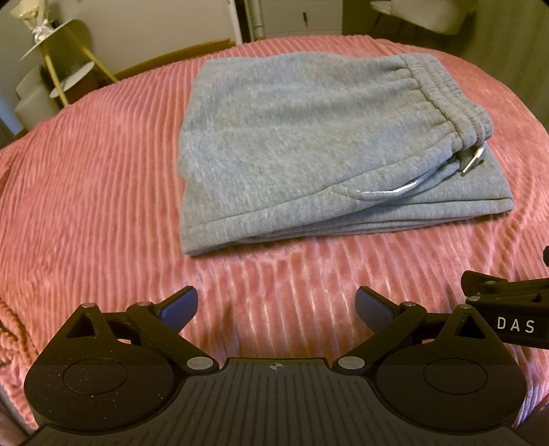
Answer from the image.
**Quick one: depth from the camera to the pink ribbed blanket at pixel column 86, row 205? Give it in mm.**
243mm.

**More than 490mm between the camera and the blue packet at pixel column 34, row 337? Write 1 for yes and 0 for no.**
Not in frame.

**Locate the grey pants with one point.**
column 309, row 137

